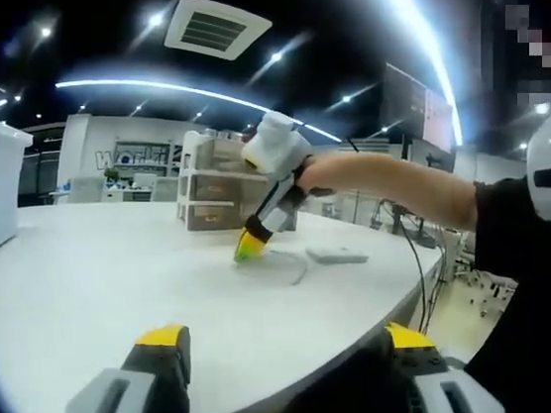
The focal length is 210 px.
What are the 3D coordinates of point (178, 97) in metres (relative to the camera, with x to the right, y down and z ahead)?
(-1.996, -2.303, 3.591)

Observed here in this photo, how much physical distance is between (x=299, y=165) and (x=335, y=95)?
3.705m

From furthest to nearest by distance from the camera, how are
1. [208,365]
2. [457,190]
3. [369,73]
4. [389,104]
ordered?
1. [369,73]
2. [389,104]
3. [457,190]
4. [208,365]

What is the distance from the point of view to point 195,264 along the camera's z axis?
0.942ft

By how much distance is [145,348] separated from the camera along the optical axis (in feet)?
0.209

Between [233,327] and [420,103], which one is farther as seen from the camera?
[420,103]

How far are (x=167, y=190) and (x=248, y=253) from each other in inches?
78.54

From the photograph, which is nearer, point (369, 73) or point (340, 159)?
point (340, 159)

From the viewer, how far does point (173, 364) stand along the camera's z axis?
2.23 inches

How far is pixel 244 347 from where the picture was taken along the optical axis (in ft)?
0.437

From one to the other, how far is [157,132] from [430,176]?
5435mm

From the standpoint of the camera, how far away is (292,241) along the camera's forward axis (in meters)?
0.506

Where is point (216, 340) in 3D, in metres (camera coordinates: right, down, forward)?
(-0.048, 0.104, 0.136)

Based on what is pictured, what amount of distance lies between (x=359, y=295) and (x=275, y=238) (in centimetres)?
30.9

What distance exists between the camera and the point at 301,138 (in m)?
0.253

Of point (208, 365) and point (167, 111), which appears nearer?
point (208, 365)

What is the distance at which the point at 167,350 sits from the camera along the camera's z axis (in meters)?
0.067

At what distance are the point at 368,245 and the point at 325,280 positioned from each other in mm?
339

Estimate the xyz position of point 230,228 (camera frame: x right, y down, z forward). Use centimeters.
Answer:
(-11.3, 5.3, 51.3)

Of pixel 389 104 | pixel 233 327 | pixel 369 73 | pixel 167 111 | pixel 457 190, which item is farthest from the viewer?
pixel 167 111

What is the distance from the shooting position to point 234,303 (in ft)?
0.649

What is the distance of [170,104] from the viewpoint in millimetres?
3834
